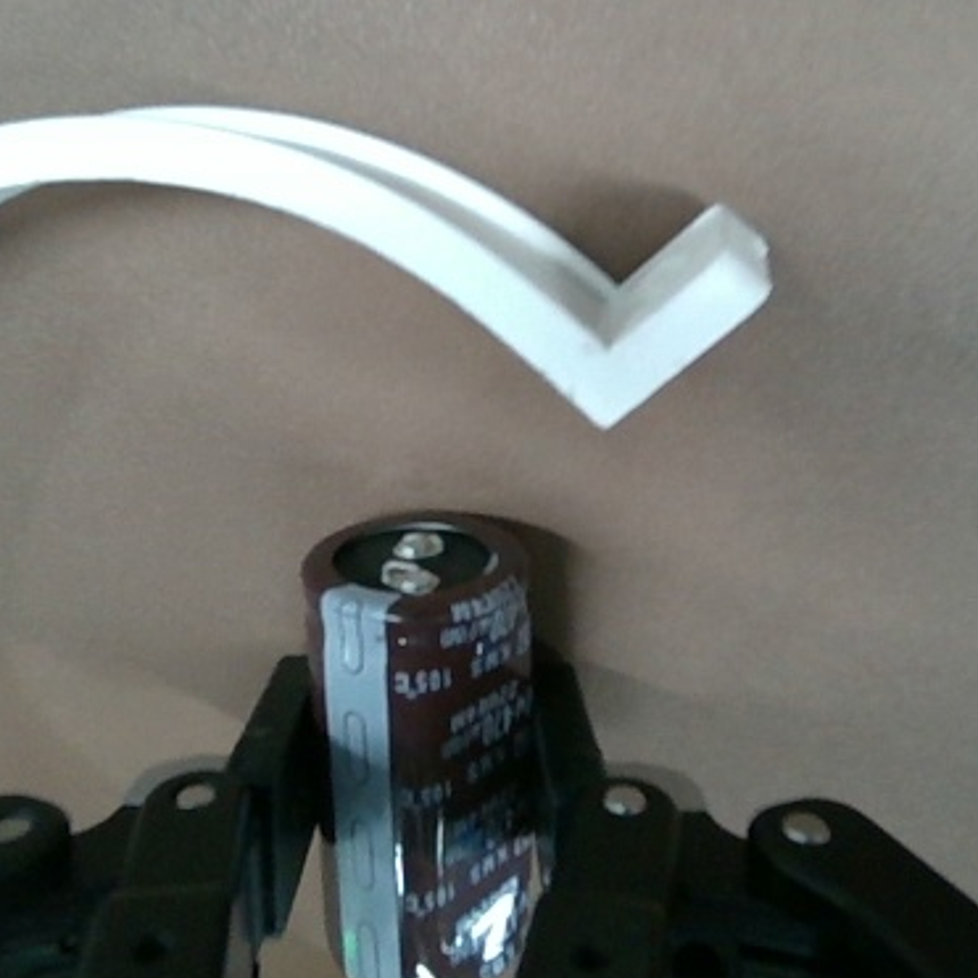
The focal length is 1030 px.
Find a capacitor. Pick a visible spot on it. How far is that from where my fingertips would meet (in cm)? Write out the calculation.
Where the fingertips would meet: pixel (426, 753), depth: about 16.4 cm
Capacitor: pixel (415, 594), depth: about 13.1 cm
Ahead = object depth - fingertip depth = 13.1 - 16.4 = -3.3 cm
Right of the fingertips: about 0.1 cm
Down from the fingertips: about -3.3 cm
Distance = sqrt(ahead^2 + right^2 + down^2) = sqrt((-3.3)^2 + 0.1^2 + (-3.3)^2) = 4.7 cm
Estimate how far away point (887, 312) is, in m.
0.14
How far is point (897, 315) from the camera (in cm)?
13.7
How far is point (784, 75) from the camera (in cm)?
13.0
